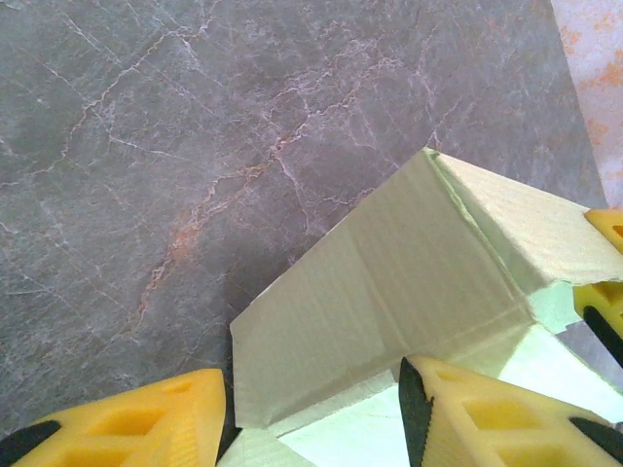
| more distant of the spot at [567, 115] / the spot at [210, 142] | the spot at [567, 115] |
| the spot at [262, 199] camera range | 17 cm |
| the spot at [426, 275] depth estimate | 9 cm |
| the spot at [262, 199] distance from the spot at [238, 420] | 9 cm |
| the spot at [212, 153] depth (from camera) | 16 cm |
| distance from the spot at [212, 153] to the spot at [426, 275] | 11 cm |
